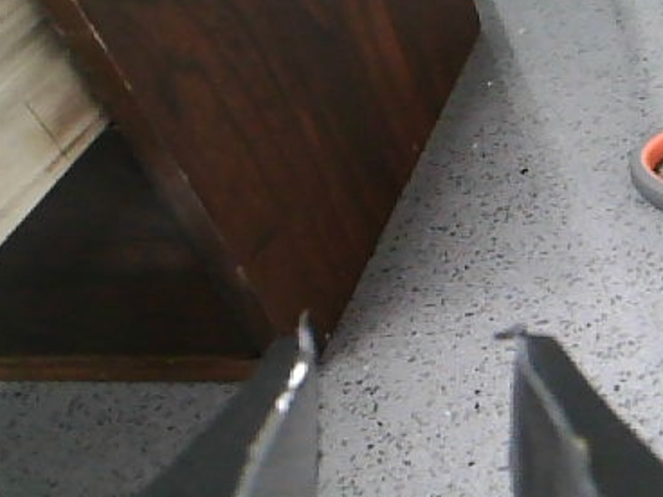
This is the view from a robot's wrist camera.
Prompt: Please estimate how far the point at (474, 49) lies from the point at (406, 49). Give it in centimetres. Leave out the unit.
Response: 8.2

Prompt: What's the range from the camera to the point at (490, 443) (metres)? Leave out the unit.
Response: 0.268

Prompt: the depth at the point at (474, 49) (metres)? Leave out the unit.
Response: 0.462

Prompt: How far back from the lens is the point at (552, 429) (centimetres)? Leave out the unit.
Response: 8.9

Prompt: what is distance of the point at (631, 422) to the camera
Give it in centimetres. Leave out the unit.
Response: 25.2

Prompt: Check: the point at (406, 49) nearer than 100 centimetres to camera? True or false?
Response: True.

